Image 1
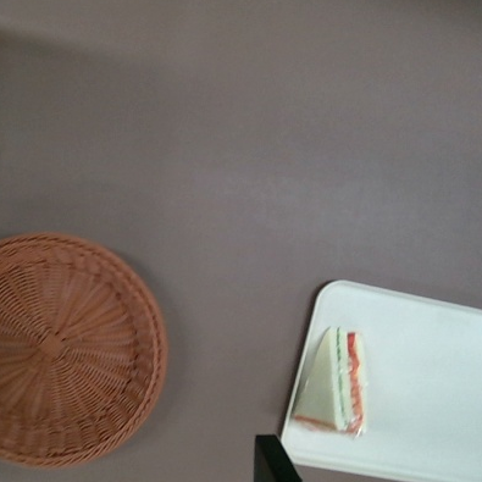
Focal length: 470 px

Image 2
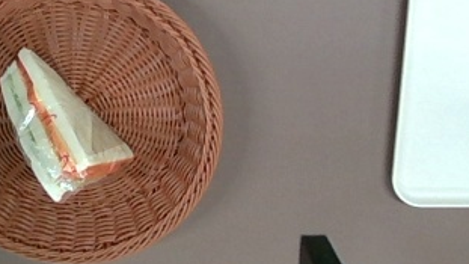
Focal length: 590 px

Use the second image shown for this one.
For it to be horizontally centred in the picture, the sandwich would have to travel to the right.
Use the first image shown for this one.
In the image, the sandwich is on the right.
